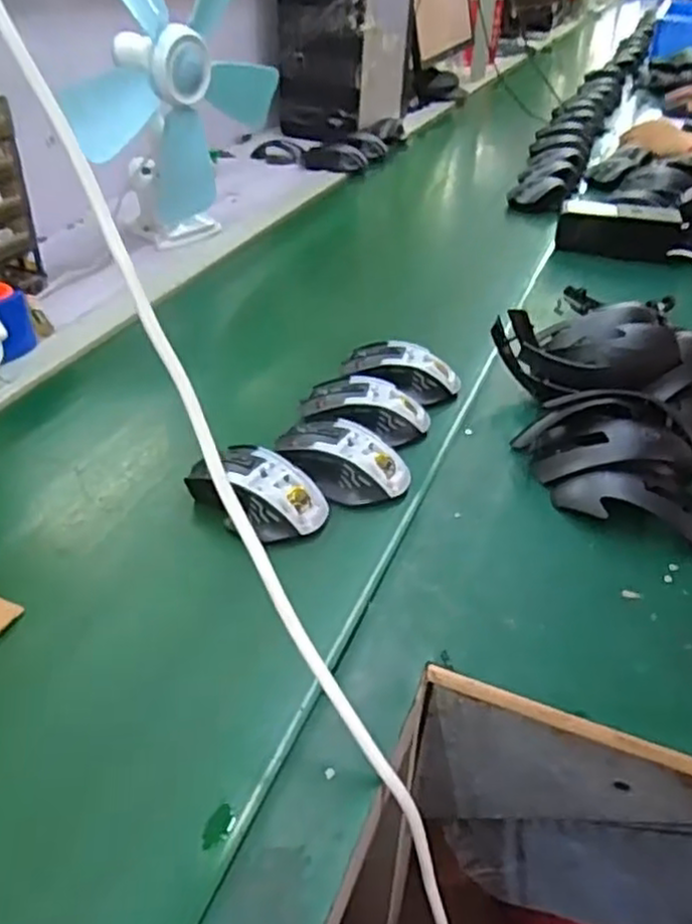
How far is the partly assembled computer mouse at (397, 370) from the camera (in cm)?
71.6
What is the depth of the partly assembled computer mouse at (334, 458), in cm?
59.6
